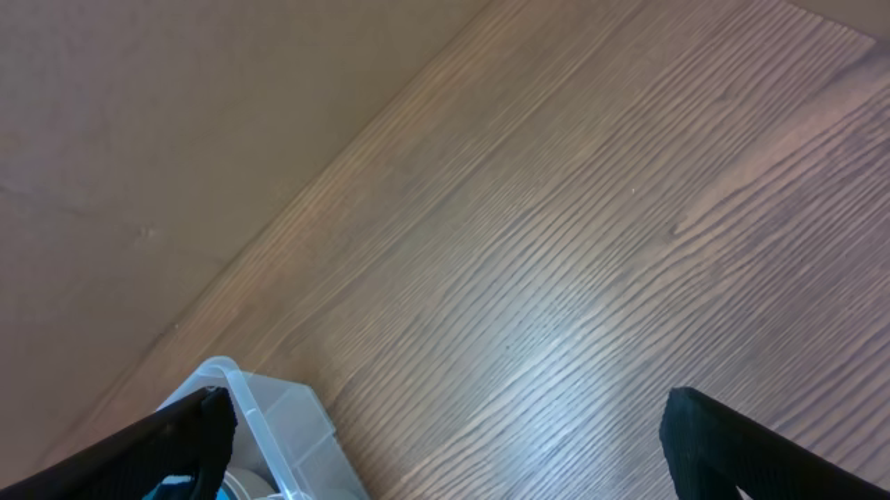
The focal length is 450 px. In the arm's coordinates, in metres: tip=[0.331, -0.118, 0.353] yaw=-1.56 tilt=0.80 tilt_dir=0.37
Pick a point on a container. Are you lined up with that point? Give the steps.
Container: at (285, 449)
Spot straight below the gripper: (578, 398)
Gap right in the image ~ -0.235 m
Gap up in the image ~ -0.042 m
Image right, in the arm's axes = (cos(yaw), sin(yaw)) = (cos(-1.56), sin(-1.56)) = (0.011, -1.000)
Image up, in the arm's axes = (-sin(yaw), cos(yaw)) = (1.000, 0.011)
Move = gap right * image right + gap up * image up = -0.235 * (0.011, -1.000) + (-0.042) * (1.000, 0.011) = (-0.045, 0.235) m
Goal = tip + move = (0.331, -0.118) + (-0.045, 0.235) = (0.286, 0.117) m
Distance to move = sqrt((-0.045)**2 + 0.235**2) = 0.239 m
Lined up (within 0.02 m)? 0.239 >= 0.02, so no
